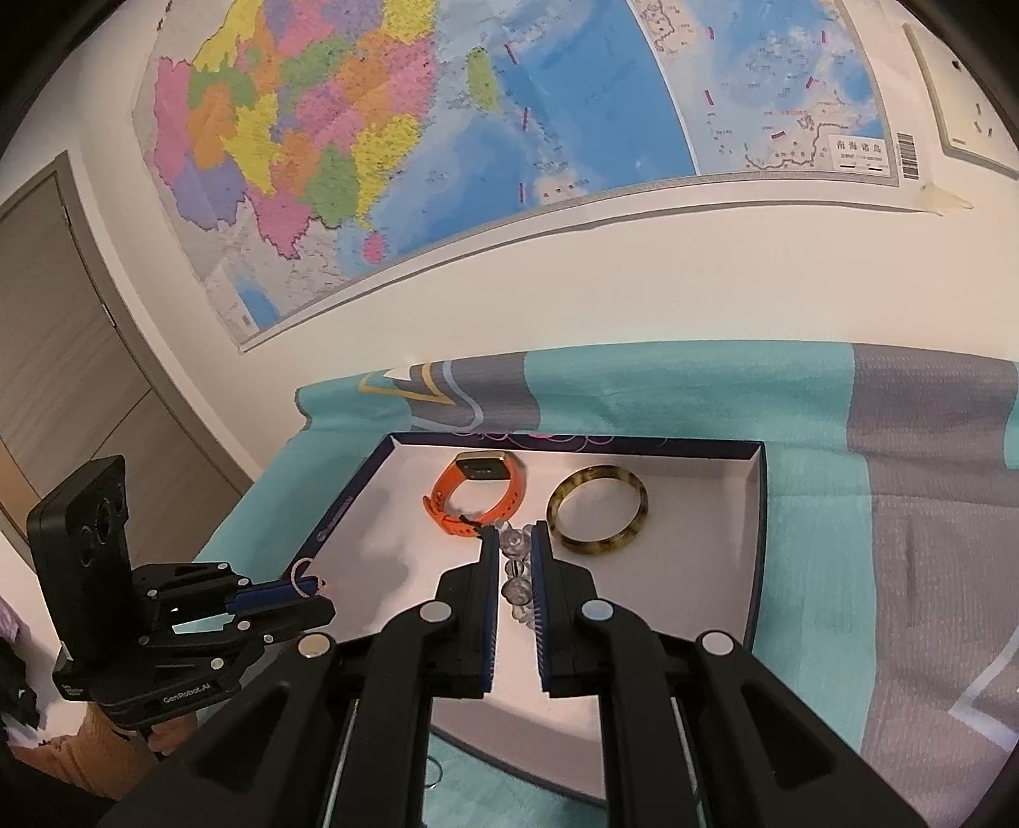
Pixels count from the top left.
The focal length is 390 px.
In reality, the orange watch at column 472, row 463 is 3 in wide.
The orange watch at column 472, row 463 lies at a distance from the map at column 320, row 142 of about 13 in.
